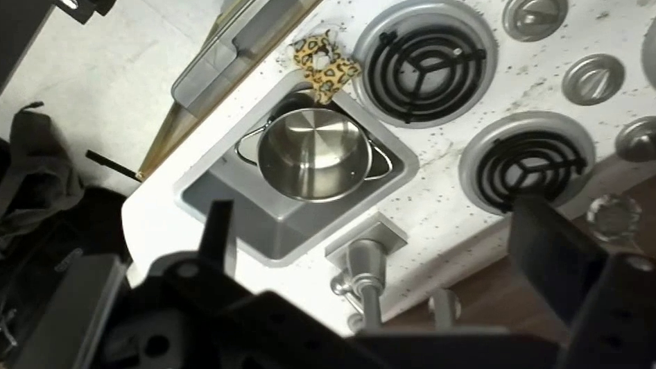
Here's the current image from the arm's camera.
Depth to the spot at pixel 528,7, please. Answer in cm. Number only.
44.6
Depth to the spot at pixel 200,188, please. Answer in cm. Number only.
60.9
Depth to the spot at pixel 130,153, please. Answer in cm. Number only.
125.8
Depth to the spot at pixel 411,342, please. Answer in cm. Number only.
9.2
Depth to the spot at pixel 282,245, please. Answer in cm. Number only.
65.7
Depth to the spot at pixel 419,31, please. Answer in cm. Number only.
45.9
